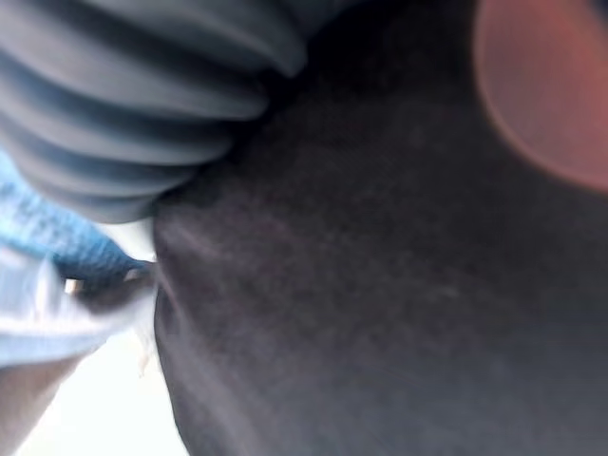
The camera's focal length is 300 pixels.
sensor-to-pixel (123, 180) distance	3.1 inches
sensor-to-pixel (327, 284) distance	3.0 inches
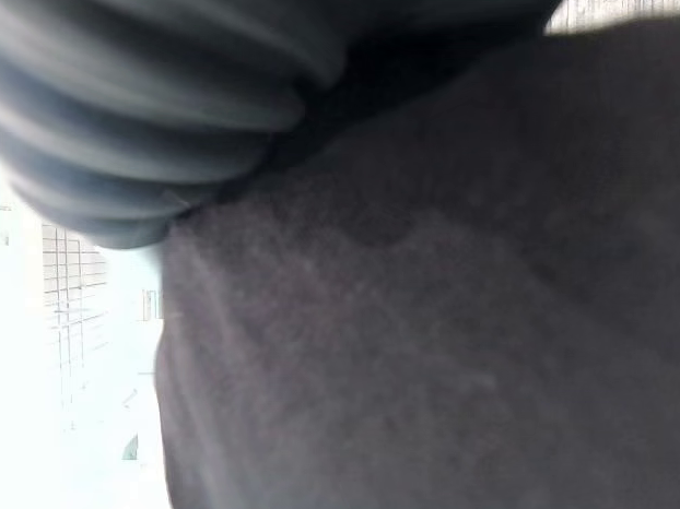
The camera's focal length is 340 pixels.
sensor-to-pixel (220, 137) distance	2.6 inches
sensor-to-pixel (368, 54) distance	3.0 inches
